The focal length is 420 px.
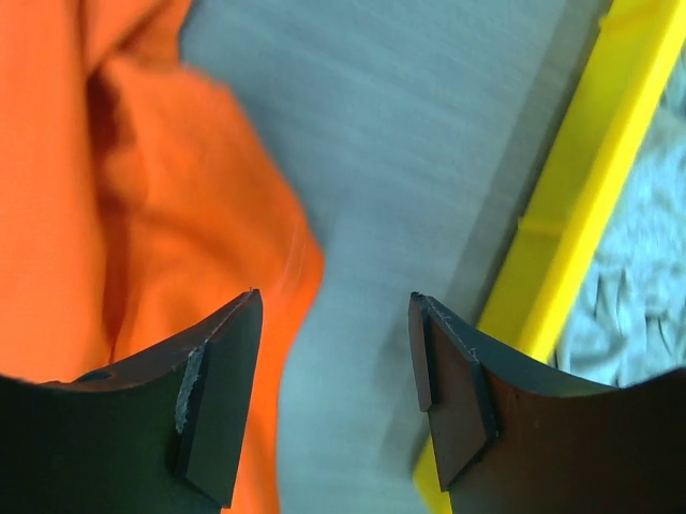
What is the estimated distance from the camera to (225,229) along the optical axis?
18.7 centimetres

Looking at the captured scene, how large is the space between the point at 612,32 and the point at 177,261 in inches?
10.54

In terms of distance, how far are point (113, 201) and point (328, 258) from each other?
0.104 meters

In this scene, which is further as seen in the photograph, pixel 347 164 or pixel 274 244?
pixel 347 164

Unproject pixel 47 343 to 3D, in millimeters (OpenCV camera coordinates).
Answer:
(-119, 35, 166)

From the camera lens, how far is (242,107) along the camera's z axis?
7.80 inches

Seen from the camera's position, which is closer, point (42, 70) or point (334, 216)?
point (42, 70)

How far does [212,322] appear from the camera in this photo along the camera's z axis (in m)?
0.113

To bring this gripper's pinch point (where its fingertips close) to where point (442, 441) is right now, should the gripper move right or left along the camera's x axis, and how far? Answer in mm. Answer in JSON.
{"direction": "right", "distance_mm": 29}

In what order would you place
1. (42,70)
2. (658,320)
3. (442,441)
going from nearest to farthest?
1. (442,441)
2. (42,70)
3. (658,320)

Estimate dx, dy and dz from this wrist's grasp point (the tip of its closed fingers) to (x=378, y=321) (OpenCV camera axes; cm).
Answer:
(2.2, 1.9, 8.8)

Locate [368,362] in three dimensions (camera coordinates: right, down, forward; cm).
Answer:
(1.3, 6.0, 24.0)

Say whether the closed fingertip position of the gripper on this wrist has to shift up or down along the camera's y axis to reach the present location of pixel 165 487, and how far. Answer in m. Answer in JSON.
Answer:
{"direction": "down", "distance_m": 0.024}

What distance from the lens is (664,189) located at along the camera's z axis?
208mm

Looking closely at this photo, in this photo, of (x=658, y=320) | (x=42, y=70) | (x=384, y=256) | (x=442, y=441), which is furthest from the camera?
(x=658, y=320)

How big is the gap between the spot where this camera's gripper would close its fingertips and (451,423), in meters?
0.060

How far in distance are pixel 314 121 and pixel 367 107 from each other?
2.9cm

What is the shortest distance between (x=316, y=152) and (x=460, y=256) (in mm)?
104

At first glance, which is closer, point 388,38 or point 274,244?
point 274,244

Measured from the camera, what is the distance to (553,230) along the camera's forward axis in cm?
21.8

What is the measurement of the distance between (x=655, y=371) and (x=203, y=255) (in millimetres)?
306

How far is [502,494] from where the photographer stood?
0.243ft

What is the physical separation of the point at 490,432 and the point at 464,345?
0.025 metres

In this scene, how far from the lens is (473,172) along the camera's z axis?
242mm

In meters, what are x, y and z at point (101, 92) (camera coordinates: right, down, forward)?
(-0.096, -0.065, 0.163)

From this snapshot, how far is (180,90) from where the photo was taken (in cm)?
16.4

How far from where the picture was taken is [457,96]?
231mm
